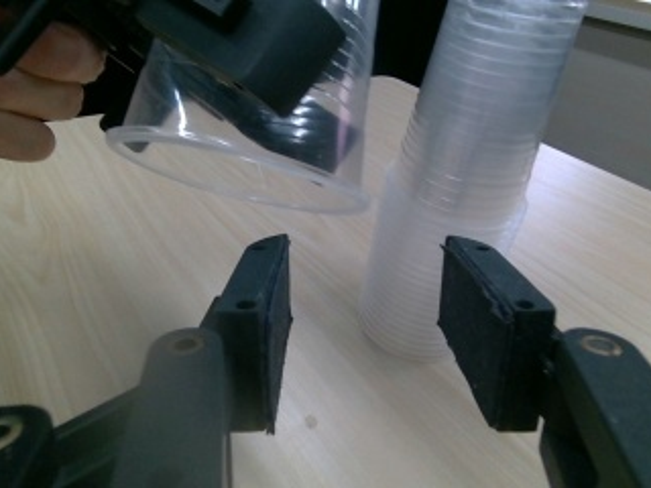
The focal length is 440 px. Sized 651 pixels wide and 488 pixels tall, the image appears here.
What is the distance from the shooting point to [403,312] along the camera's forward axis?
9.22 inches

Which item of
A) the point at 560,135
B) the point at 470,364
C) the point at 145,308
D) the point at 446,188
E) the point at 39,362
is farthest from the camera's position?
the point at 560,135

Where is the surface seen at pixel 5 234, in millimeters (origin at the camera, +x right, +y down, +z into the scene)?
(-218, -6, 300)

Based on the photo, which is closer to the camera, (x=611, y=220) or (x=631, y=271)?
(x=631, y=271)

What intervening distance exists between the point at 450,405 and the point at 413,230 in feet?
0.309

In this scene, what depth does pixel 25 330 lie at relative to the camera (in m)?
0.239

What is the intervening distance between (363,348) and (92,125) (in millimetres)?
372

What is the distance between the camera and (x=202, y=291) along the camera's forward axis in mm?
275

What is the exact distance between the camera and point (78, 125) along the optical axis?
1.463ft

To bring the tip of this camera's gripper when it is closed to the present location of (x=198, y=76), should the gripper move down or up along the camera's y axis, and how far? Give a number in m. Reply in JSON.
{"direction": "up", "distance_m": 0.048}

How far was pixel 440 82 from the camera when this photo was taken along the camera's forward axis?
18.2 centimetres

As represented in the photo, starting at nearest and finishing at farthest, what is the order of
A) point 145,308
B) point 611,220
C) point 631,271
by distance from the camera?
1. point 145,308
2. point 631,271
3. point 611,220

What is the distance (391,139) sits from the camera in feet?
1.611

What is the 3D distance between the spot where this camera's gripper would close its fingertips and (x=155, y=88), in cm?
7.1

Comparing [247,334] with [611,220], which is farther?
[611,220]

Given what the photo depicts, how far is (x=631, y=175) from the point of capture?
1.353 m

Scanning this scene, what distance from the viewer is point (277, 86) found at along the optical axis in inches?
3.62

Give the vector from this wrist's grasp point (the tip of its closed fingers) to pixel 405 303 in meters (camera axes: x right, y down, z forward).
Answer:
(0.032, 0.025, 0.119)

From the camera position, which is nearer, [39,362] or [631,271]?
[39,362]

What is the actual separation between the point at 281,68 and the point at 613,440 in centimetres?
8.3

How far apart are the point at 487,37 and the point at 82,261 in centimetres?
26.6

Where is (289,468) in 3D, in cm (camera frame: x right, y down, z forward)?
(-1.6, 9.9, 19.4)

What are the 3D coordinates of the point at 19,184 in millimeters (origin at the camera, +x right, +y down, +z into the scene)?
(-243, -48, 351)

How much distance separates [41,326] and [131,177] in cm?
16.6

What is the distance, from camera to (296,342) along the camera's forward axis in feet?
0.820

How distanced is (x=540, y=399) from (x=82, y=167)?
40.2 cm

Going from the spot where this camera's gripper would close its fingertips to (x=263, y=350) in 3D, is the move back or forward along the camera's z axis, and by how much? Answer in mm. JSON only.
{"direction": "back", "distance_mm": 36}
